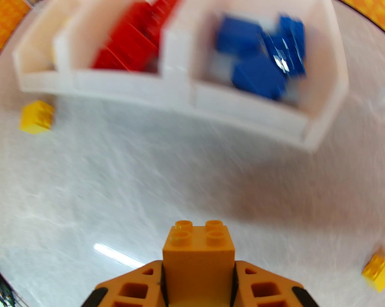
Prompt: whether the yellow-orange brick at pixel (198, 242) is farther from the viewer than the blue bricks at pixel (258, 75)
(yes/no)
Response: no

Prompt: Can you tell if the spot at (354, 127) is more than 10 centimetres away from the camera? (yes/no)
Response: yes

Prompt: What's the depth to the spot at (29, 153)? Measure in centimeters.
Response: 20.1 centimetres

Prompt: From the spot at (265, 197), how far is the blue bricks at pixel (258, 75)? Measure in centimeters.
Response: 10.7 centimetres

